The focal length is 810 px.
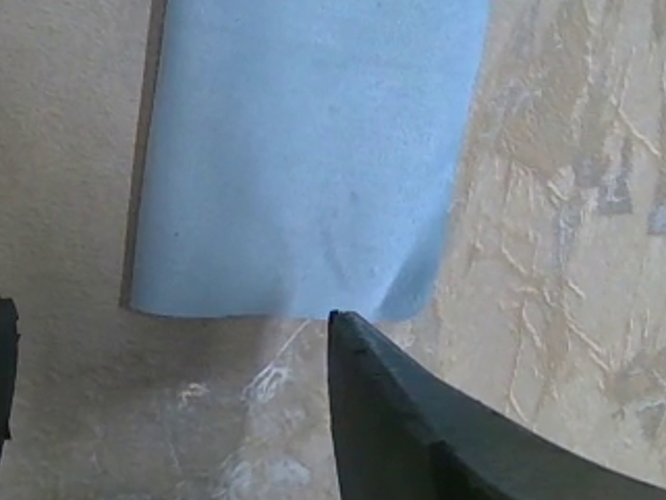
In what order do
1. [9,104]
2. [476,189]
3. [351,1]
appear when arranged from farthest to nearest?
[476,189]
[351,1]
[9,104]

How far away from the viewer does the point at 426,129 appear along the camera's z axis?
17.4 cm

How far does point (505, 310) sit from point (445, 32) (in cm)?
6.5

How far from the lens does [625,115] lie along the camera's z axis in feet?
0.63

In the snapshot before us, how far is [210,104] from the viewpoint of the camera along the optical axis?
154 millimetres

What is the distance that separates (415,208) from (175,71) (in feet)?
0.20

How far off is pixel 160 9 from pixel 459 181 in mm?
74

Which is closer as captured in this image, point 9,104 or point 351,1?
point 9,104

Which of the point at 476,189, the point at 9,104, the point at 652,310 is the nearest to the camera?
the point at 9,104

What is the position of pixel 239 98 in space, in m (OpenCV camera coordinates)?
(-0.018, -0.030, 0.156)

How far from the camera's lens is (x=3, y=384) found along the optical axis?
133mm

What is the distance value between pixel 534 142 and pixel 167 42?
0.09m

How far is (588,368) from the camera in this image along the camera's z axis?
8.09 inches

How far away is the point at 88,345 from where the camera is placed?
157 mm

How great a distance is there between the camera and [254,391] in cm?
17.3

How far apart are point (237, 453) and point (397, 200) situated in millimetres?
64

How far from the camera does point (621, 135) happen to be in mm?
194

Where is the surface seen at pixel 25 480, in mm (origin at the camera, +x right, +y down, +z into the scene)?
(-61, 46, 158)

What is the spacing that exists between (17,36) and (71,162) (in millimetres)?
25

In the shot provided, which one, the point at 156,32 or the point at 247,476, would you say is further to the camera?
the point at 247,476

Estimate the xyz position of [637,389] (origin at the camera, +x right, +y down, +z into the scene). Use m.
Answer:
(0.074, 0.034, 0.213)

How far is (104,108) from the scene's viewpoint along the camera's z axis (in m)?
0.15

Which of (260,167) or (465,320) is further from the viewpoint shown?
(465,320)
